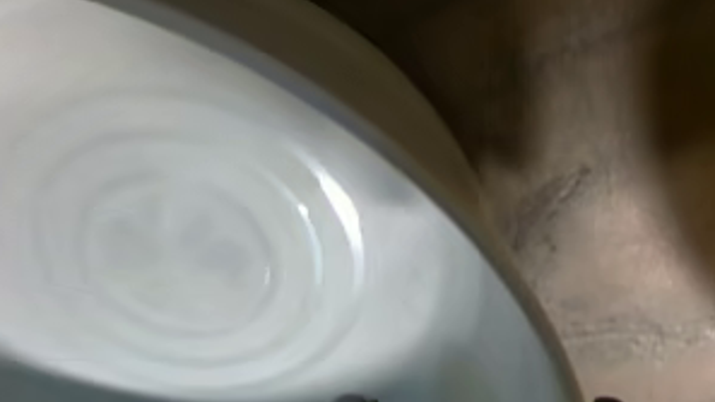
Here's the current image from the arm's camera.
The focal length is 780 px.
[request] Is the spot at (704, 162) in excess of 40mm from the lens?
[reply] Yes
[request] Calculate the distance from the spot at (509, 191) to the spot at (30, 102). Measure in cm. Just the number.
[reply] 7.0
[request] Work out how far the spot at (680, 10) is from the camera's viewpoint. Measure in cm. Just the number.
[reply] 9.9
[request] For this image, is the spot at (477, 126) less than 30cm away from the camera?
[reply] Yes
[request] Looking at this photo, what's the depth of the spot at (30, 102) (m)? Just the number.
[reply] 0.118
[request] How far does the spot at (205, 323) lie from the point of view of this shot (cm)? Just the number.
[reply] 13.9
